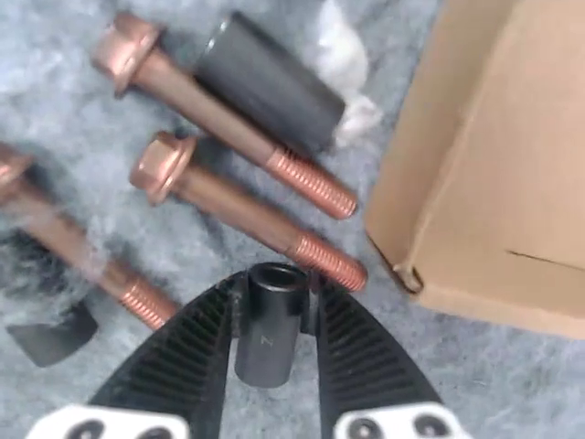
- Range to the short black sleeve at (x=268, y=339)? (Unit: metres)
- It's roughly 0.114m from the lens.
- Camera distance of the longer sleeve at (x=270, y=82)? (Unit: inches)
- Its depth is about 3.8in.
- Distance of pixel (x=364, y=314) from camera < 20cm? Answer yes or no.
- yes
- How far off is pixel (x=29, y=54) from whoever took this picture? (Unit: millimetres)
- Around 98mm.
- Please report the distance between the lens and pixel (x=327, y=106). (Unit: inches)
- Estimated at 3.9in.
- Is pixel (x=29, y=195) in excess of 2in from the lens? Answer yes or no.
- yes
